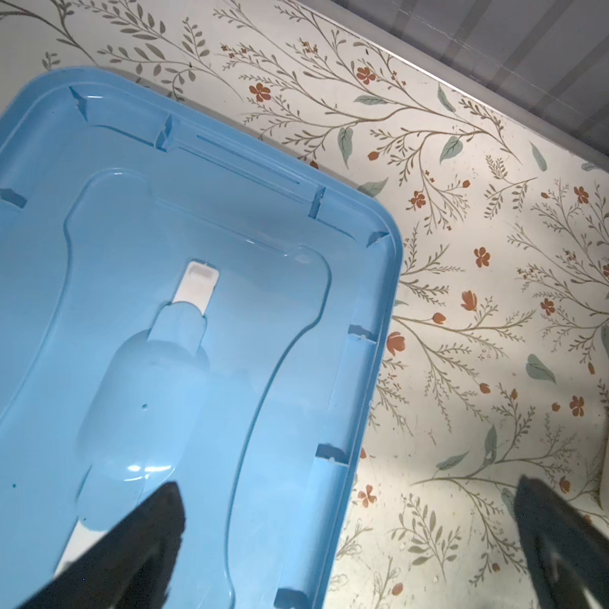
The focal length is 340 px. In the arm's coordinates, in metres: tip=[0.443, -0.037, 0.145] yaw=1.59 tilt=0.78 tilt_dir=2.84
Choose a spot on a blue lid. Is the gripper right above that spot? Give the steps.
Blue lid: pixel (57, 390)
Where the gripper would land: (287, 448)
Gap right in the image: about -0.122 m
Gap up in the image: about 0.032 m
Image right, in the arm's axes = (cos(yaw), sin(yaw)) = (cos(1.59), sin(1.59)) = (-0.019, 1.000)
Image up, in the arm's axes = (-sin(yaw), cos(yaw)) = (-1.000, -0.019)
Move = gap right * image right + gap up * image up = -0.122 * (-0.019, 1.000) + 0.032 * (-1.000, -0.019) = (-0.030, -0.123) m
New position = tip + move = (0.443, -0.037) + (-0.030, -0.123) = (0.413, -0.160) m
Distance to move = sqrt((-0.030)^2 + (-0.123)^2) = 0.127 m
Lined up (within 0.02 m)? 0.127 >= 0.02, so no
